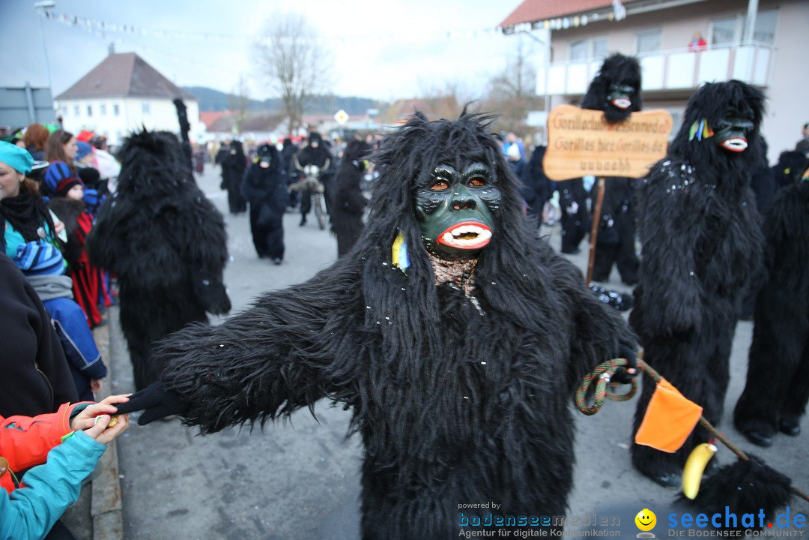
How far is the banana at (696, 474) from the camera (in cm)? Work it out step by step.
Edge pixels: (708, 443), (685, 496)
True size ~ 28.9 cm
Size in pixels = sqrt((708 - 685)**2 + (496 - 443)**2) = 58 px
Focal length ~ 510 px
Distance = focal length * true size / size in pixels = 510 * 28.9 / 58 = 254.1 cm
